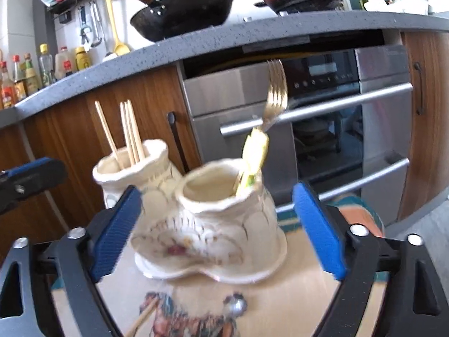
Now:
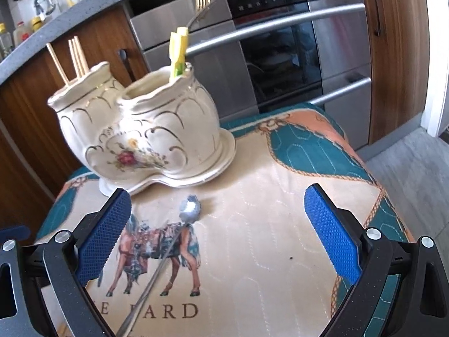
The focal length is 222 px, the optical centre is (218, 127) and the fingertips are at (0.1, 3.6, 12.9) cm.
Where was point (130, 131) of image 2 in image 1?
[187, 232]
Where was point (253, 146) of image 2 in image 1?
[303, 246]
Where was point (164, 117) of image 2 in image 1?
[231, 229]
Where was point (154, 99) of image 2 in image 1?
[224, 211]
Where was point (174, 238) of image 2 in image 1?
[216, 331]
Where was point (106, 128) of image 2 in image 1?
[160, 221]
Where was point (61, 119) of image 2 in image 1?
[107, 197]
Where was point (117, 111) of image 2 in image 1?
[174, 206]
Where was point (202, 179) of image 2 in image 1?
[252, 280]
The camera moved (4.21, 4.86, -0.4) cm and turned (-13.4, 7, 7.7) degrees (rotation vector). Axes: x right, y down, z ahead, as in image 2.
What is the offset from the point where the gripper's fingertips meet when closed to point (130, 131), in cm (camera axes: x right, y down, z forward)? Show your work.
Same point in image 1: (187, 232)
Lens distortion: too large to triangulate
Depth by eye ≈ 19.7 cm
Right of the camera ≈ -8.3 cm
Down from the camera ≈ 0.4 cm
Offset = (right, down, depth) - fingertips = (-8.3, 0.4, 19.7) - (0.1, 3.6, 12.9) = (-8.4, -3.2, 6.8) cm
Between the fingers? no
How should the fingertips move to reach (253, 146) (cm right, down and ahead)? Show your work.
Same point in image 1: (303, 246)
Lens distortion: too large to triangulate
Depth by eye ≈ 26.2 cm
Right of the camera = (x - centre x) · depth / focal length = (253 - 218) · 26.2 / 222 = 4.1 cm
Down from the camera = (y - centre y) · depth / focal length = (146 - 127) · 26.2 / 222 = 2.2 cm
Offset = (right, down, depth) - fingertips = (4.1, 2.2, 26.2) - (0.1, 3.6, 12.9) = (4.0, -1.4, 13.3) cm
Between the fingers? no
